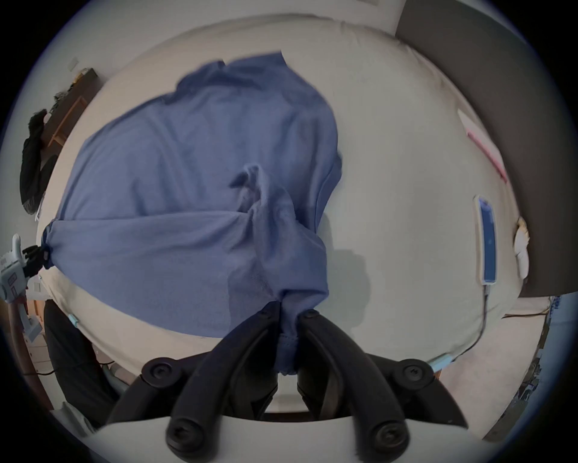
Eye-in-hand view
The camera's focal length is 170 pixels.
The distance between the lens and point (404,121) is 21.0 centimetres.
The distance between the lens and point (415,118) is 21.4 centimetres.
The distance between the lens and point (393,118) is 21.0 centimetres.
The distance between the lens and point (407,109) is 21.7 centimetres.
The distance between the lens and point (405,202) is 19.1 centimetres.
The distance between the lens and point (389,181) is 19.5 centimetres.
